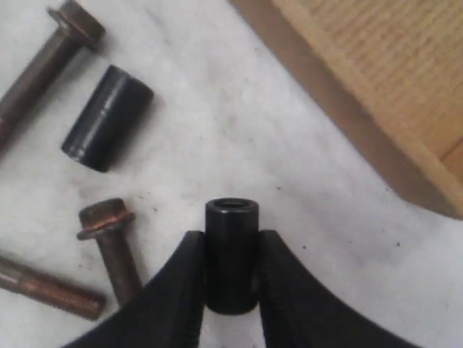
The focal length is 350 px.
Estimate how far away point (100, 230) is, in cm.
11.5
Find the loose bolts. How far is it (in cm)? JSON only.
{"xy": [112, 247], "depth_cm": 11.9}
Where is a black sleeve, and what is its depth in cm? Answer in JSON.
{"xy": [230, 218], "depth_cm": 10.4}
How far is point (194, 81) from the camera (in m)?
0.13
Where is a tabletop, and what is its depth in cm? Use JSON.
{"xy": [218, 109], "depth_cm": 13.5}
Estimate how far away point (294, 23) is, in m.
0.10
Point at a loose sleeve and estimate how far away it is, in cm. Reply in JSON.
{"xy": [105, 118], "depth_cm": 11.7}
